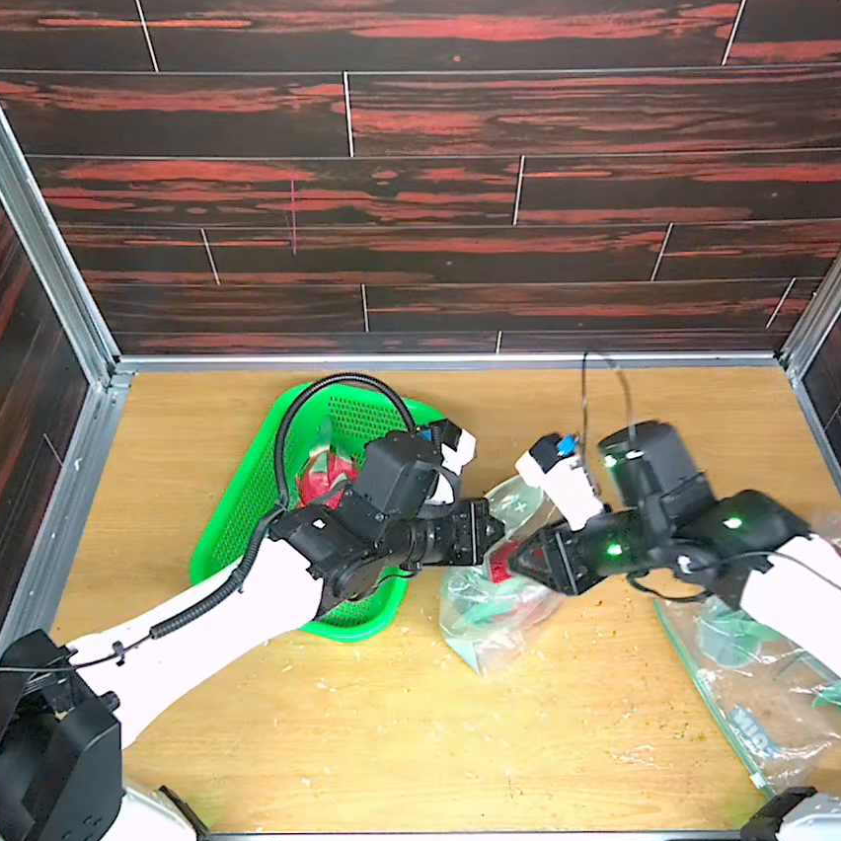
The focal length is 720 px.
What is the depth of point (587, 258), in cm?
109.4
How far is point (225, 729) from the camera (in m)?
0.854
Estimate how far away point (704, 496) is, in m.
0.602
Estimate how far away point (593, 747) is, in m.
0.843
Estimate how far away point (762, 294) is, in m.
1.165
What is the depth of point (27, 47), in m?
0.850
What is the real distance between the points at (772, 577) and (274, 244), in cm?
81.0
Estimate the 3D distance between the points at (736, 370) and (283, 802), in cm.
96.8
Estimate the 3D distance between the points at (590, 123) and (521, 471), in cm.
49.3
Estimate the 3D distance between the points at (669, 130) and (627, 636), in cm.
65.3
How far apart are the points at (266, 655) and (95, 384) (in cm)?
62.4
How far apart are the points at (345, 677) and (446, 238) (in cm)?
62.7
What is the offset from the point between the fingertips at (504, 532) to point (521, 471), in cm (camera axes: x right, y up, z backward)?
0.7, 7.0, 7.4
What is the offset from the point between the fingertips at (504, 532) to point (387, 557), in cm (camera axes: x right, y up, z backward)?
-12.2, 0.2, 17.1
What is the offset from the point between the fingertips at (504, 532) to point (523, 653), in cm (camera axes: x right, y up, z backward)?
3.9, -16.9, -12.2
